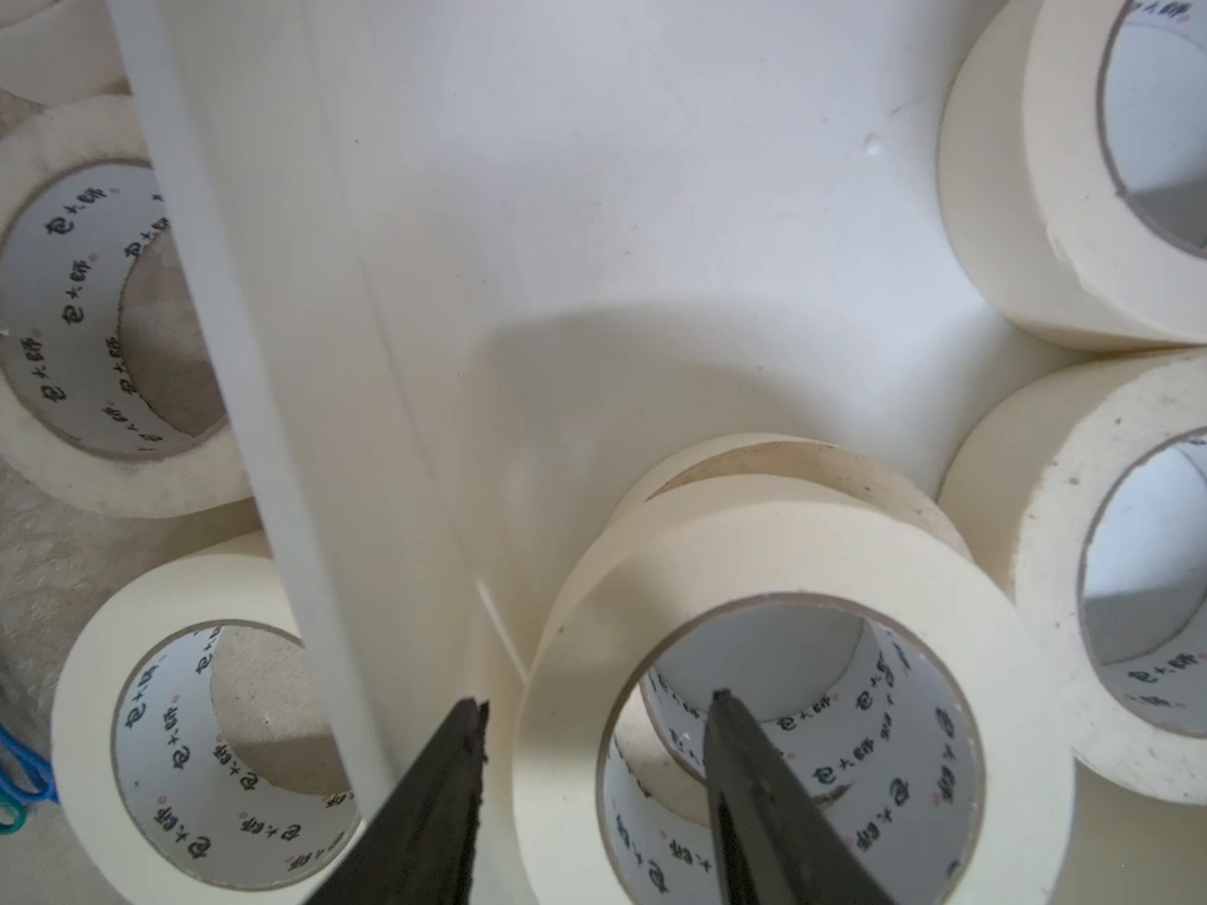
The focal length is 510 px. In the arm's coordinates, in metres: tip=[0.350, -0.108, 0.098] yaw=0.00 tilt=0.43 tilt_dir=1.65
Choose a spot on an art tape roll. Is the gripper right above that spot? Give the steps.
Art tape roll: at (1138, 497)
Going straight down, the gripper lands at: (606, 698)
Error right in the picture ~ 0.176 m
Error up in the picture ~ 0.029 m
Picture right, in the arm's axes = (cos(yaw), sin(yaw)) = (cos(0.00), sin(0.00)) = (1.000, 0.000)
Picture up, in the arm's axes = (-sin(yaw), cos(yaw)) = (0.000, 1.000)
Move = error right * picture right + error up * picture up = 0.176 * (1.000, 0.000) + 0.029 * (0.000, 1.000) = (0.176, 0.029) m
Target = tip + move = (0.350, -0.108) + (0.176, 0.029) = (0.526, -0.079) m
Distance to move = sqrt(0.176**2 + 0.029**2) = 0.178 m
Lined up (within 0.02 m)? 0.178 >= 0.02, so no
